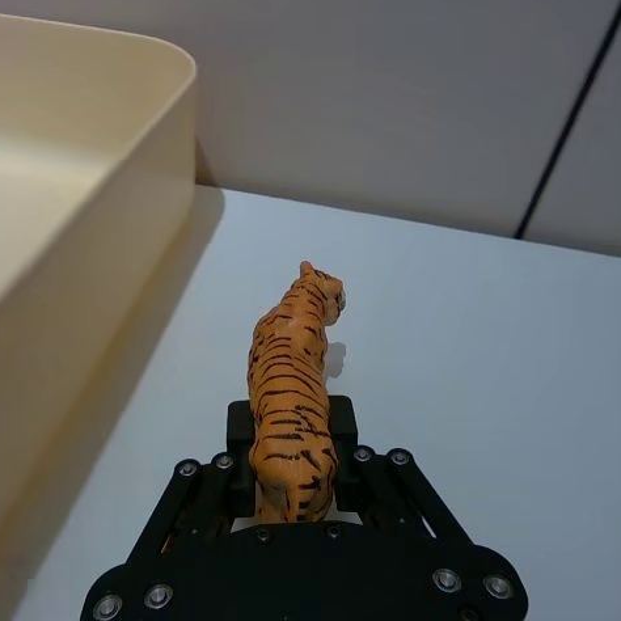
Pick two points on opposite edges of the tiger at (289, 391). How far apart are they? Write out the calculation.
Real span: about 2.5 cm
Endpoints: (248, 389), (326, 393)
Apparent span = sqrt((326 - 248)^2 + (393 - 389)^2) = 78 px
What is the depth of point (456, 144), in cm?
27.4
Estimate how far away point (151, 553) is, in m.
0.121
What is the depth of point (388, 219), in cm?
30.2
